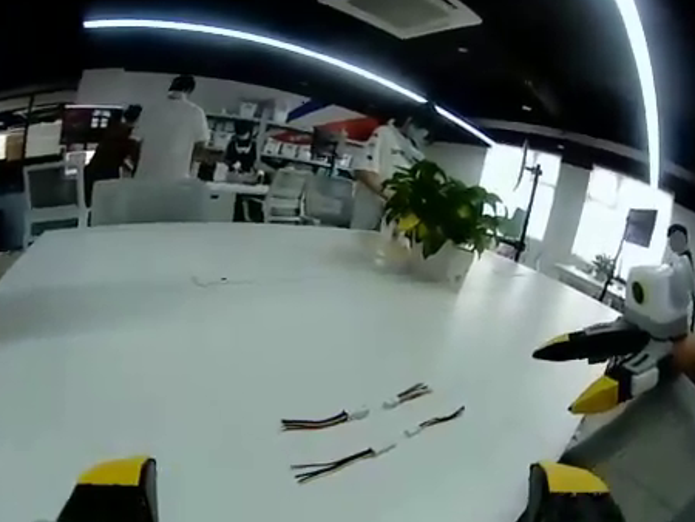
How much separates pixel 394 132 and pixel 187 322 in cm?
171.1

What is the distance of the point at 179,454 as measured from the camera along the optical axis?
206 mm

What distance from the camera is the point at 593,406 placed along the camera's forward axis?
0.206m

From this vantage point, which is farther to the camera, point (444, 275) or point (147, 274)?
point (444, 275)

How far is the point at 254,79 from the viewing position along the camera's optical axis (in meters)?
4.720

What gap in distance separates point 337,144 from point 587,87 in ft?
11.372

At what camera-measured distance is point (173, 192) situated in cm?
106.9

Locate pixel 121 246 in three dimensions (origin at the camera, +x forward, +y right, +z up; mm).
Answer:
(700, -581, 61)

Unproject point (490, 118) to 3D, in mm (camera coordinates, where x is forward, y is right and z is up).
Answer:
(4892, 2408, 2550)

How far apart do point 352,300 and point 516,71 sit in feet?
13.025

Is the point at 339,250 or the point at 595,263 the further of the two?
the point at 595,263

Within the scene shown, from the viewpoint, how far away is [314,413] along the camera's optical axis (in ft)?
0.983

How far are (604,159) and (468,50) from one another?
2790 millimetres

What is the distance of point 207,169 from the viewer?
5.226 metres

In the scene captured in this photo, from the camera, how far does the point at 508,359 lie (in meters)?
0.505

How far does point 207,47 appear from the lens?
368.3 centimetres

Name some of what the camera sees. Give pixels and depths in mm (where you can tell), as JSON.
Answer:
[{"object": "striped-wire cable", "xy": [339, 464]}, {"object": "white bench", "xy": [169, 348], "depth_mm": 347}, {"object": "potted plant", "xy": [440, 224], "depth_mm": 838}, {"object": "white connector", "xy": [355, 416], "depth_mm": 305}, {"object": "shorter connector cable", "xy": [403, 394]}, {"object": "thin dark cable", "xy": [437, 420]}]

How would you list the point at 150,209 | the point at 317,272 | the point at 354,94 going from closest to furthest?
the point at 317,272
the point at 150,209
the point at 354,94
